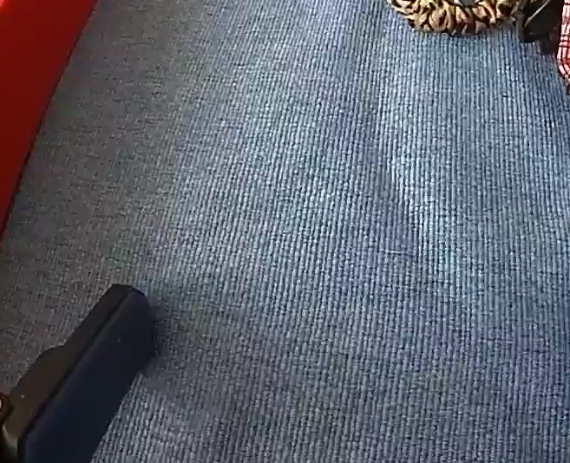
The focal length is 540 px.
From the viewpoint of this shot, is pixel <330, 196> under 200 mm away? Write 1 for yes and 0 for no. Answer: 1
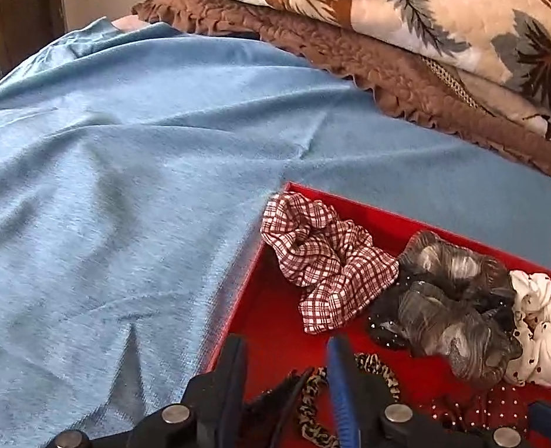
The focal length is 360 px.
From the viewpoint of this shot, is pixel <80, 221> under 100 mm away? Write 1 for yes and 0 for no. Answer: 0
